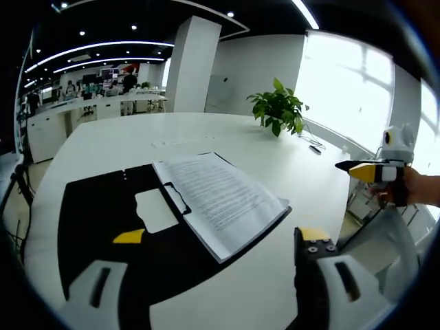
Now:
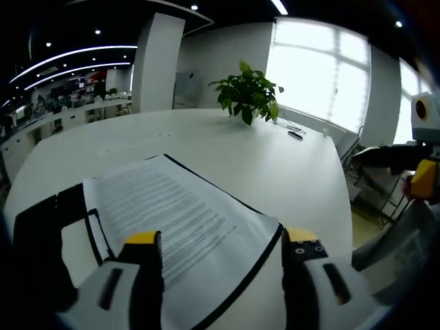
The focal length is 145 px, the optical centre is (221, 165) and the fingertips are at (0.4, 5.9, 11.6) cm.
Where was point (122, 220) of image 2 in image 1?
[194, 190]
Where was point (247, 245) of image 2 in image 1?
[271, 210]
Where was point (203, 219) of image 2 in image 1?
[246, 194]
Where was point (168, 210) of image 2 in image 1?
[224, 187]
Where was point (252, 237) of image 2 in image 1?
[274, 207]
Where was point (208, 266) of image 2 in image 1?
[249, 217]
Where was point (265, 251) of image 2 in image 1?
[280, 217]
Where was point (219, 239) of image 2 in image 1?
[255, 204]
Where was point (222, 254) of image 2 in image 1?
[257, 212]
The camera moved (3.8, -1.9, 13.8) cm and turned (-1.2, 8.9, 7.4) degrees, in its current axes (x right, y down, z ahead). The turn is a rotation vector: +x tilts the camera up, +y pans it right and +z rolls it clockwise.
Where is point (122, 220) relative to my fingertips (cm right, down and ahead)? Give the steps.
Match in image 1: (194, 190)
Lens distortion: too large to triangulate
Depth ~ 15.2 cm
Right of the camera ~ -13.4 cm
Down from the camera ~ 7.5 cm
Offset = (right, down, depth) - fingertips = (-13.4, 7.5, 15.2) - (0.4, 5.9, 11.6) = (-13.8, 1.6, 3.6) cm
Would closing now pinch that exact spot? no
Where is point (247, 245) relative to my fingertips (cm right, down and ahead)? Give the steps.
Match in image 1: (271, 210)
Lens distortion: too large to triangulate
Depth ~ 15.6 cm
Right of the camera ~ 3.2 cm
Down from the camera ~ 9.8 cm
Offset = (right, down, depth) - fingertips = (3.2, 9.8, 15.6) - (0.4, 5.9, 11.6) = (2.8, 3.9, 4.0) cm
Would closing now pinch that exact spot? no
